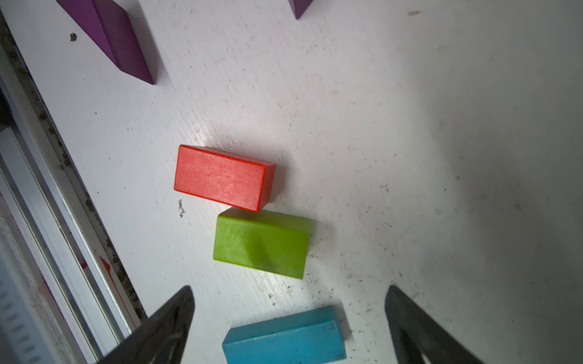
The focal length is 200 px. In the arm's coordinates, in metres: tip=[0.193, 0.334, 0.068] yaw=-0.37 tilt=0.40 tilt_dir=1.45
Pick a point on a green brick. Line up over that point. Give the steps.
Green brick: at (260, 240)
Where the gripper would land: (297, 261)
Offset right in the picture ≈ -0.024 m
Offset up in the picture ≈ 0.011 m
Picture right, in the arm's axes = (cos(yaw), sin(yaw)) = (cos(-0.37), sin(-0.37)) = (0.932, -0.362)
Picture up, in the arm's axes = (-sin(yaw), cos(yaw)) = (0.362, 0.932)
Move = offset right * picture right + offset up * picture up = -0.024 * (0.932, -0.362) + 0.011 * (0.362, 0.932) = (-0.018, 0.019) m
New position = tip + move = (0.193, 0.334) + (-0.018, 0.019) = (0.175, 0.353) m
Length of the move = sqrt((-0.018)^2 + 0.019^2) = 0.026 m
Lined up before the move (within 0.02 m)? 0.026 >= 0.02, so no
